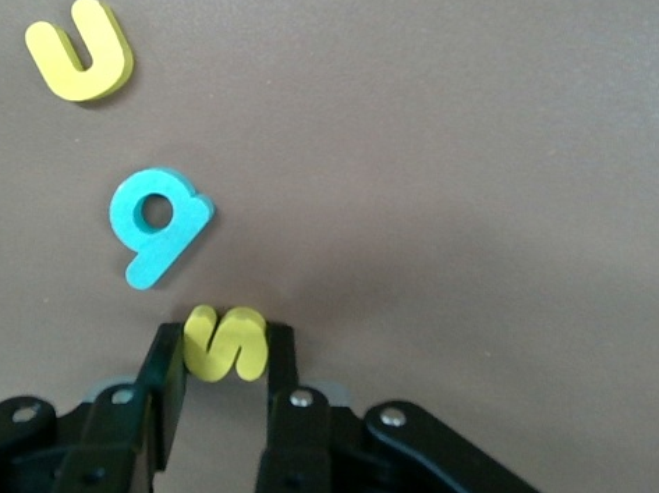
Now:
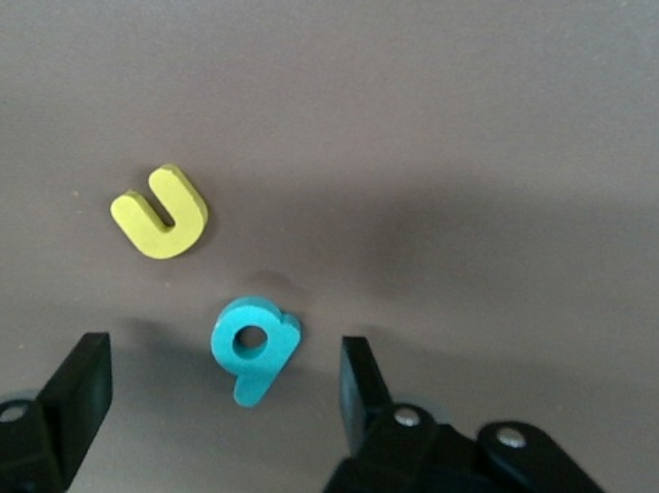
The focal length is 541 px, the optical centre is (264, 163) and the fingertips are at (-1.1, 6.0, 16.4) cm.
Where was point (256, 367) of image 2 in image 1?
[155, 243]
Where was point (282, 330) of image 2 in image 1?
[190, 205]
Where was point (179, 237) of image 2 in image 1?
[93, 79]
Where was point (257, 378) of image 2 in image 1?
[154, 256]
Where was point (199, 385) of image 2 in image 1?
[90, 255]
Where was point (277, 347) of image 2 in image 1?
[183, 224]
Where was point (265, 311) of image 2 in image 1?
[176, 181]
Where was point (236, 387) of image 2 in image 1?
[129, 264]
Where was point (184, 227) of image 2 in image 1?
[102, 70]
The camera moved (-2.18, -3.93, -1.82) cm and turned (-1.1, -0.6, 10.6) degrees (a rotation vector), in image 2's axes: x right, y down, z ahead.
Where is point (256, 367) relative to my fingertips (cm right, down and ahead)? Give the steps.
Same point in image 1: (155, 243)
Lens distortion: small
Corrected for the turn = (155, 243) rotated by (1.1, 0.6, -10.6) degrees = (177, 250)
Parallax in y = 250 - 367 = -117 px
Pixels from centre = 250 - 163 = 87 px
Depth = (focal length * move down - pixels from centre * move ahead) / parallax = (541 * (-3.93) - 87 * (-1.82)) / (-117) = (-2126.13 - (-158.34)) / (-117) = -1967.79 / (-117) = 16.8 cm
Right of the camera = (x - centre x) * depth / focal length = (256 - 264) * 16.8 / 541 = -0.2 cm
Down from the camera = (y - centre y) * depth / focal length = (367 - 163) * 16.8 / 541 = 6.3 cm
Offset = (right, down, depth) - fingertips = (-0.2, 6.3, 16.8) - (-1.1, 6.0, 16.4) = (0.9, 0.3, 0.4) cm
Is that point where the fingertips would close? yes
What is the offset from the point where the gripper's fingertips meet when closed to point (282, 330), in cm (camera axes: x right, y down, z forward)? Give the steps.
Same point in image 1: (190, 205)
Lens distortion: small
Corrected for the turn = (190, 205) rotated by (1.1, 0.6, -10.6) degrees = (204, 207)
Parallax in y = 207 - 330 = -123 px
Pixels from centre = 207 - 163 = 44 px
Depth = (focal length * move down - pixels from centre * move ahead) / parallax = (541 * (-3.93) - 44 * (-1.82)) / (-123) = (-2126.13 - (-80.08)) / (-123) = -2046.05 / (-123) = 16.6 cm
Right of the camera = (x - centre x) * depth / focal length = (282 - 264) * 16.6 / 541 = 0.6 cm
Down from the camera = (y - centre y) * depth / focal length = (330 - 163) * 16.6 / 541 = 5.1 cm
Offset = (right, down, depth) - fingertips = (0.6, 5.1, 16.6) - (-1.1, 6.0, 16.4) = (1.7, -0.9, 0.2) cm
Is that point where the fingertips would close? yes
